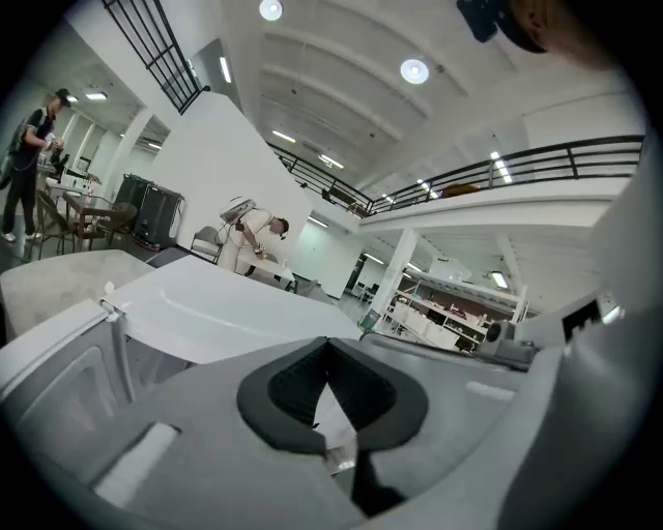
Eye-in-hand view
Operator: How far does point (244, 207) lie from the point of view of this shot? Report lengths in m. Roughly is fine. Just the number.
Robot: 1.7
Operator: In this photo, does point (326, 208) lie less than 8.4 m from the point the shot was taken from?
Robot: yes
Operator: How much is the distance from point (212, 145) to point (351, 268)? Report lengths in m. Roughly is fine. Just the number.
Robot: 5.2
Operator: Estimate how far from the lens point (402, 253) is. Report lengths in m. Roughly is fine. Just the number.
Robot: 2.9
Operator: Which one is farther, camera-wise: point (212, 145) or point (351, 268)?
Robot: point (351, 268)
Operator: Tell me how far it is between point (402, 253) and point (377, 254). Report lengths in m. Roughly is fine. Just the number.
Robot: 2.5
Operator: Does point (431, 205) fall at a range of less than 1 m from the camera?
Robot: no
Operator: How far does point (377, 254) lie from the point of view of this shot? Report lengths in m. Roughly is fine. Just the number.
Robot: 5.3
